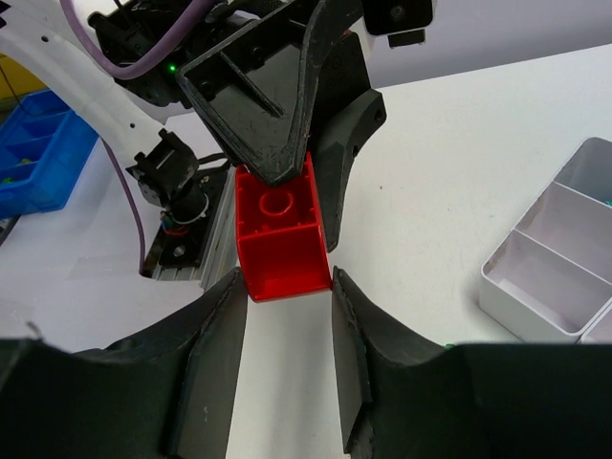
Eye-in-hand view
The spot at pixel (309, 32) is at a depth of 16.7cm.
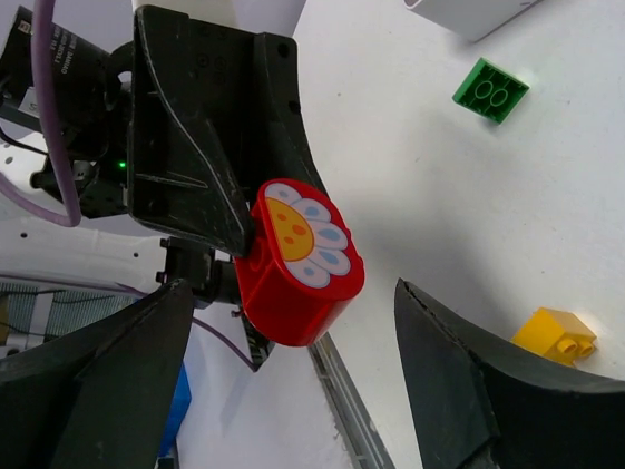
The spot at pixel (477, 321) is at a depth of 30.9cm.
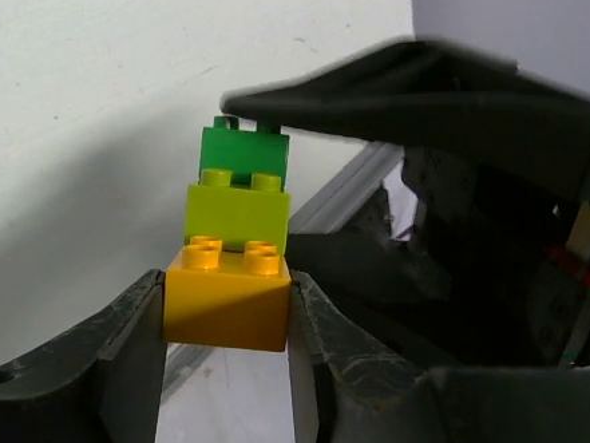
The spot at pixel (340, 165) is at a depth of 54.4cm.
